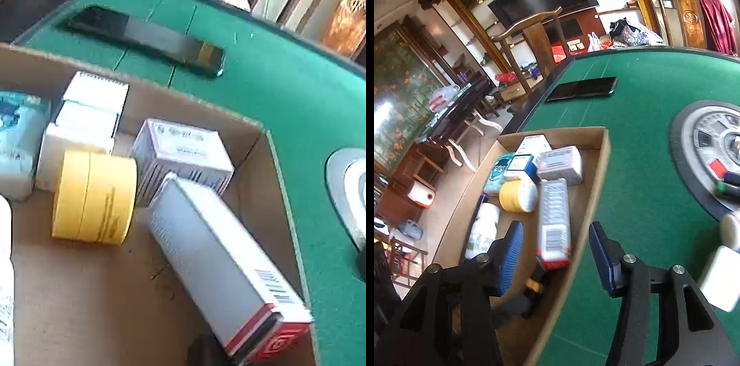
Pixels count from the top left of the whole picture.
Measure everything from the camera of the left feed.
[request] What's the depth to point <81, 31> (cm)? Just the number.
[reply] 37.9
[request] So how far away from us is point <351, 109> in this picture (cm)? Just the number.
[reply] 49.9
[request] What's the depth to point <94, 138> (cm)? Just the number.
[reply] 19.7
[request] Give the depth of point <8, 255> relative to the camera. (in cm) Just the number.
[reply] 14.3
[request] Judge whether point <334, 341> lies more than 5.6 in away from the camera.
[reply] yes
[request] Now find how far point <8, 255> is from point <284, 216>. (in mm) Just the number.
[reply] 132
